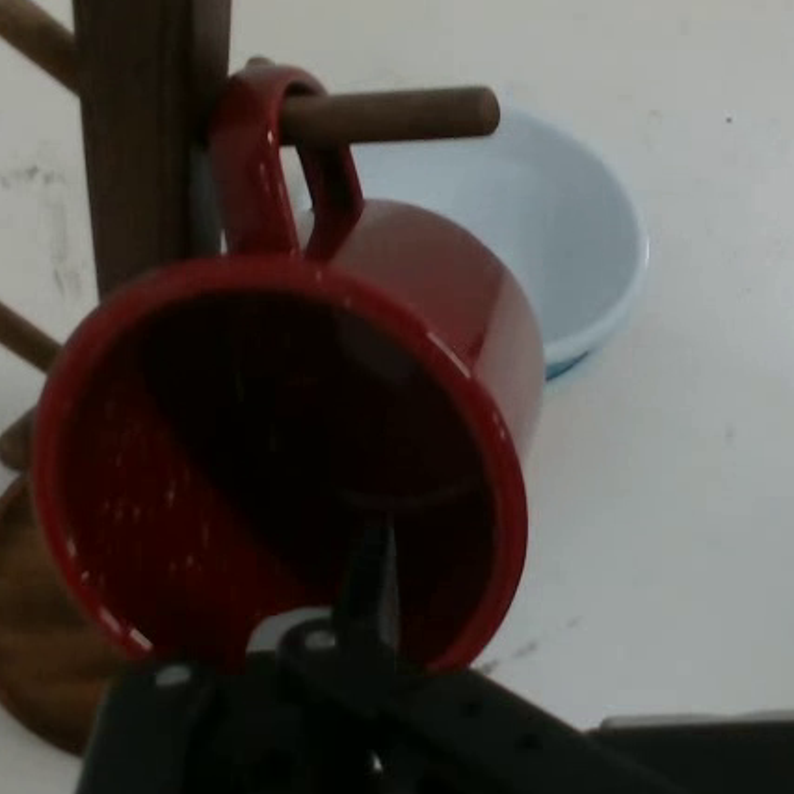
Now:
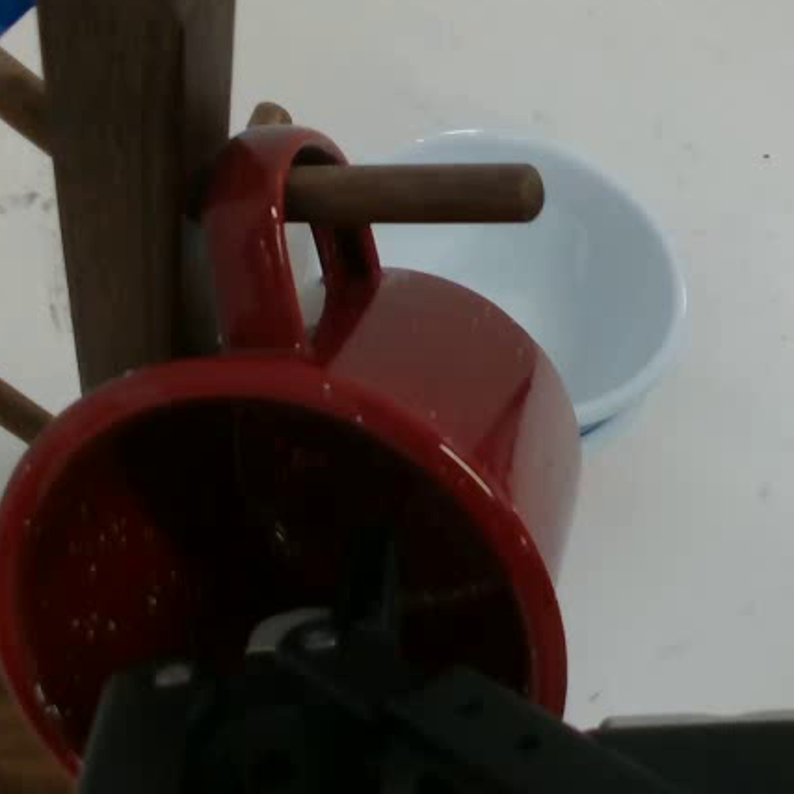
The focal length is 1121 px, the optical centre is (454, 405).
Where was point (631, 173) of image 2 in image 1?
[600, 139]
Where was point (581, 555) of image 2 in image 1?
[558, 493]
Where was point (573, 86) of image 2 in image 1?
[544, 58]
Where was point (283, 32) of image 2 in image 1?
[265, 12]
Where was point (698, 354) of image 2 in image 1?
[666, 307]
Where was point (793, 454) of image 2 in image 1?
[757, 398]
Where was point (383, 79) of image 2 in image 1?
[362, 54]
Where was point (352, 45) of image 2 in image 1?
[331, 23]
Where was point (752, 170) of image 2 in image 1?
[715, 134]
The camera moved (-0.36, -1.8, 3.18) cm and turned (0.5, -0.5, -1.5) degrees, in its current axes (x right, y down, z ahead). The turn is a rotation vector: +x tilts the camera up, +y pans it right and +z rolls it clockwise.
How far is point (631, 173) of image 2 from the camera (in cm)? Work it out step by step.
Same point in image 1: (600, 139)
Lens distortion: small
Corrected for the turn = (600, 139) rotated by (-0.5, 0.5, 1.5) degrees = (616, 153)
Parallax in y = 153 − 173 = -20 px
Pixels from centre = 153 − 405 = -252 px
Depth = (focal length × move down − pixels from centre × move ahead) / parallax = (1121 × (-1.8) − (-252) × 3.18) / (-20) = (-2017.8 − (-801.36)) / (-20) = -1216.44 / (-20) = 60.8 cm
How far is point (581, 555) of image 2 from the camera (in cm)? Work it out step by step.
Same point in image 1: (558, 493)
Lens distortion: small
Corrected for the turn = (558, 493) rotated by (-0.5, 0.5, 1.5) degrees = (565, 506)
Parallax in y = 506 − 555 = -49 px
Pixels from centre = 506 − 405 = 101 px
Depth = (focal length × move down − pixels from centre × move ahead) / parallax = (1121 × (-1.8) − 101 × 3.18) / (-49) = (-2017.8 − 321.18) / (-49) = -2338.98 / (-49) = 47.7 cm
